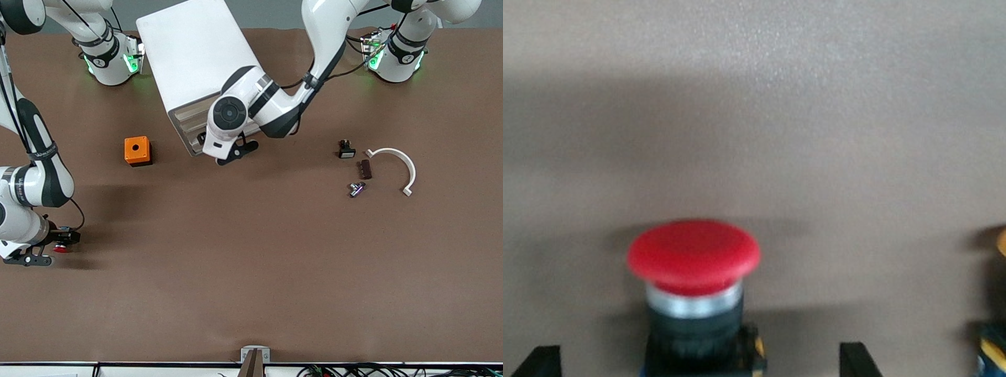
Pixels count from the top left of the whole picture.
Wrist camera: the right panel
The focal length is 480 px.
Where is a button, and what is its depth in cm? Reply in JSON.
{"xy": [693, 258], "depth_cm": 13.3}
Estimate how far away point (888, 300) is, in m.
0.17
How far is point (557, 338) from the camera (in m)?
0.16
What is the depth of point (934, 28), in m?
0.15
